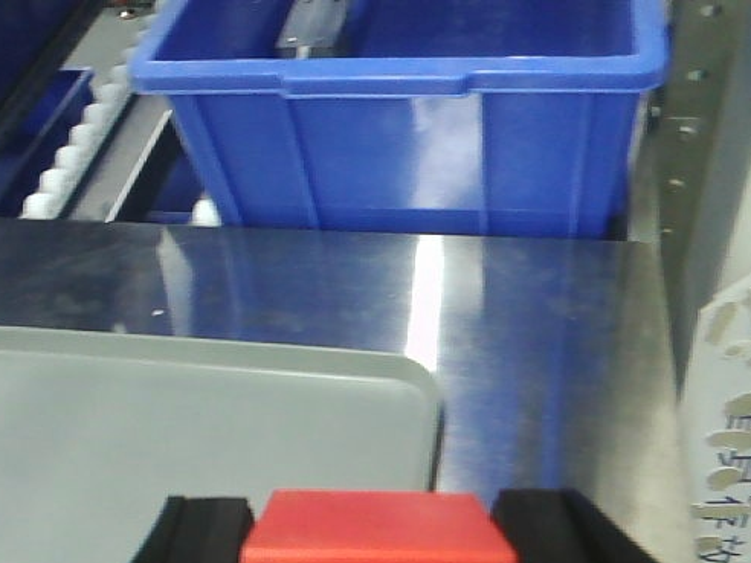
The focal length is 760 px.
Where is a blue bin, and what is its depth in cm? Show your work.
Pixel: (470, 115)
Edge pixels: (176, 118), (634, 118)
Size in pixels = 634 - 176 = 458 px
Physical size ≈ 31.5 cm
Depth = focal length * physical size / size in pixels = 760 * 31.5 / 458 = 52.3 cm
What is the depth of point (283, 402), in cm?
47.2
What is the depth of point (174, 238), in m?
0.623
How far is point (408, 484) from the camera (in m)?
0.420
